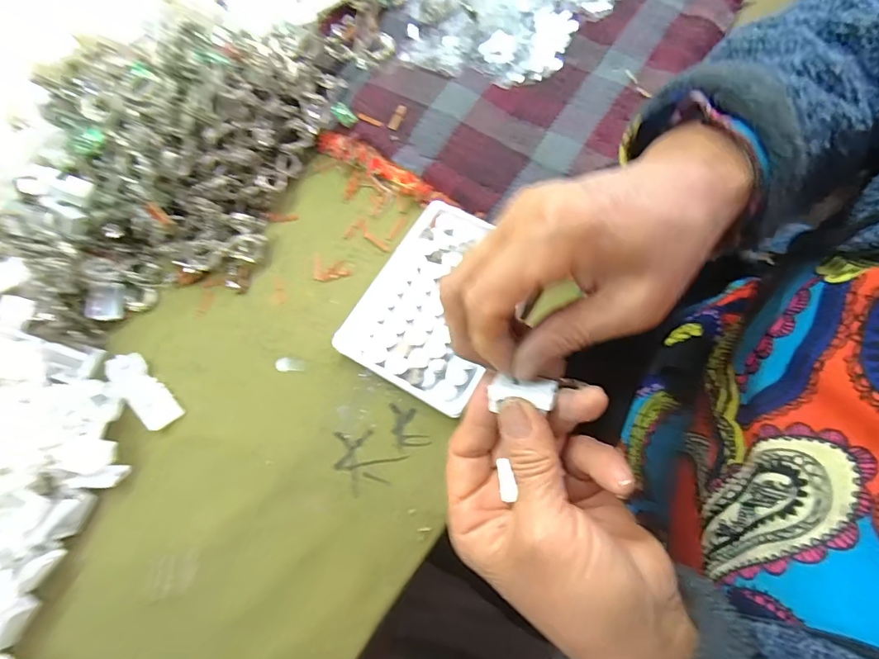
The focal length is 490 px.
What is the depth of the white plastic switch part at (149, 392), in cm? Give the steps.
Edges: (113, 356), (168, 425)
Physical span ~ 5.7 cm
Span in the image = sqrt((168 - 113)**2 + (425 - 356)**2) = 88 px
Distance from the camera = focal length * physical span / span in the image = 490 * 5.7 / 88 = 31.7 cm
